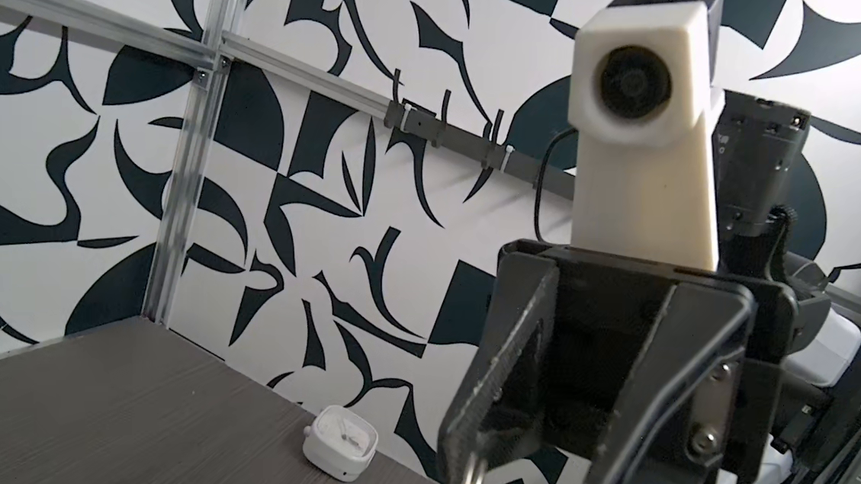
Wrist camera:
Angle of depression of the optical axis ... 10°
